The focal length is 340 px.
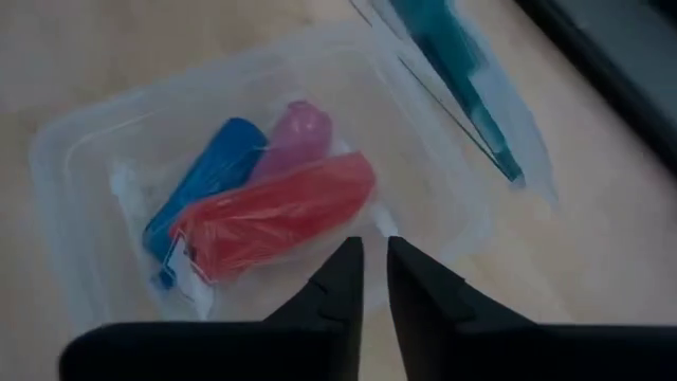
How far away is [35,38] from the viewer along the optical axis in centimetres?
29.0

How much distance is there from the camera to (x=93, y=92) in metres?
0.279

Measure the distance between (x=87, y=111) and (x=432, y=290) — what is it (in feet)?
1.029

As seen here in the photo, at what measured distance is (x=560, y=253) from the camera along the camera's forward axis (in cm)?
25.8

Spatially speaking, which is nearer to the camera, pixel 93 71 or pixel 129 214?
pixel 129 214

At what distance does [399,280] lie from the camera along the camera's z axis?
0.088m

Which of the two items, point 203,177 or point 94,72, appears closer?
point 203,177

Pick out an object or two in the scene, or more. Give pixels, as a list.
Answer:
- clear plastic container (74, 159)
- pink roll (297, 132)
- red roll (275, 217)

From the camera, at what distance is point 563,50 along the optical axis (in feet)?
1.098

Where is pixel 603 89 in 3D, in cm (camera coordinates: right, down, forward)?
(24.6, -9.6, 32.0)

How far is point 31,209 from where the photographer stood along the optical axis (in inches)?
9.61

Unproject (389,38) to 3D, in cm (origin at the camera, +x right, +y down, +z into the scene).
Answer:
(4.6, -14.7, 33.0)

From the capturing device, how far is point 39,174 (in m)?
0.253

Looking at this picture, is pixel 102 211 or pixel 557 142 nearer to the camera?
pixel 102 211

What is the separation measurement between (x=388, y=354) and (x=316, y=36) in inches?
10.85

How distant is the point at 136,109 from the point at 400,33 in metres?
0.247

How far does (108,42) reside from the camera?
29.6 centimetres

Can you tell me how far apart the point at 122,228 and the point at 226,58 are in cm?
16.5
